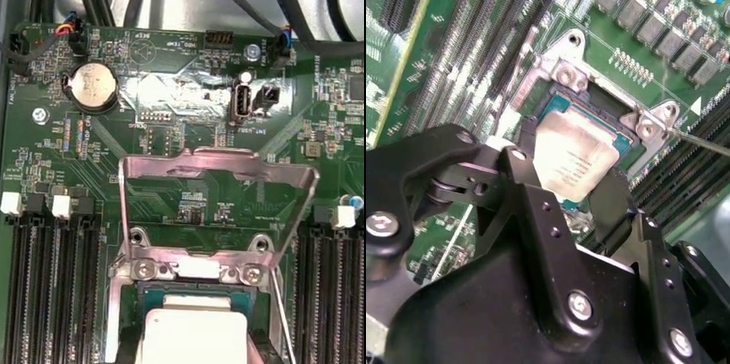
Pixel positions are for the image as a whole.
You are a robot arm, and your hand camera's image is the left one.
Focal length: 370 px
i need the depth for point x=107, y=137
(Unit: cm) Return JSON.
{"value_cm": 16.7}
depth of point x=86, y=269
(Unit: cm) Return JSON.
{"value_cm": 15.9}
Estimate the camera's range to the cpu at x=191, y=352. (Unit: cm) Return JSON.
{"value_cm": 14.5}
